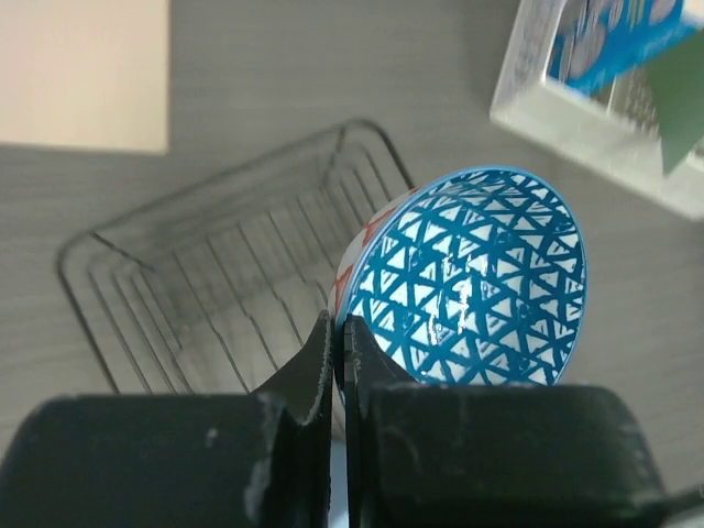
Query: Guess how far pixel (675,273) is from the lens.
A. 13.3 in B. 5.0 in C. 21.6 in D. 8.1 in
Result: C. 21.6 in
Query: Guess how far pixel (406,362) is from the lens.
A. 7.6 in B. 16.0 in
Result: A. 7.6 in
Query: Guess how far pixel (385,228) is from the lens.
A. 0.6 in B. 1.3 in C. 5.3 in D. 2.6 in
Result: C. 5.3 in
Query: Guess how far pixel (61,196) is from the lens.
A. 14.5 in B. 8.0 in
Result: A. 14.5 in
